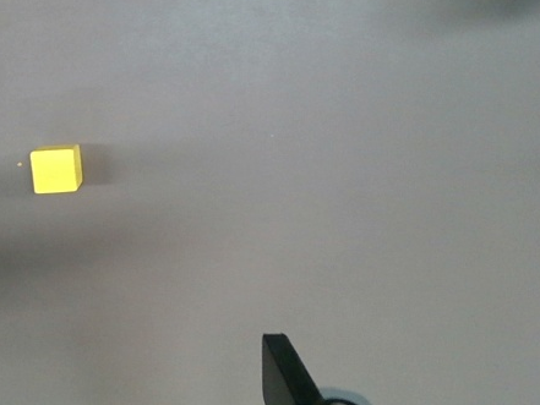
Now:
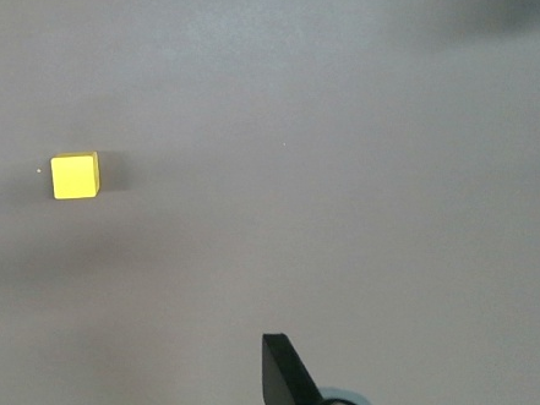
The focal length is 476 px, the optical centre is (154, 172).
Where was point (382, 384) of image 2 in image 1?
[374, 380]
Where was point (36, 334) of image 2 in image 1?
[20, 331]
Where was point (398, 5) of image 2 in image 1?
out of view
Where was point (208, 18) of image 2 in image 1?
[193, 5]
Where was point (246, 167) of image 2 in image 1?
[233, 159]
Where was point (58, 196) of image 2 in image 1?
[38, 190]
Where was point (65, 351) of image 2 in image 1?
[50, 348]
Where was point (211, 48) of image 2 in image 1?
[196, 36]
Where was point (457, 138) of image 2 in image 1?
[451, 128]
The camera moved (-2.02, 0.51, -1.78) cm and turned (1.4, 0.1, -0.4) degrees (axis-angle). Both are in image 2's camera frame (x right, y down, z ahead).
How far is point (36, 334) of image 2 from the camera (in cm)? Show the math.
Same point in image 1: (20, 331)
Lens distortion: small
Without the rotation = (20, 331) rotated by (-1.4, -0.1, 0.4) degrees = (17, 343)
Disparity in x = 17 − 36 = -19 px
Pixels from centre = 17 − 154 = -137 px
Depth = (focal length × move right − pixels from centre × move ahead) / disparity = (476 × (-2.02) − (-137) × (-1.78)) / (-19) = (-961.52 − 243.86) / (-19) = -1205.38 / (-19) = 63.4 cm
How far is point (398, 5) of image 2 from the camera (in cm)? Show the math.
Same point in image 1: out of view, so can't triangulate
Depth ≈ 55.5 cm
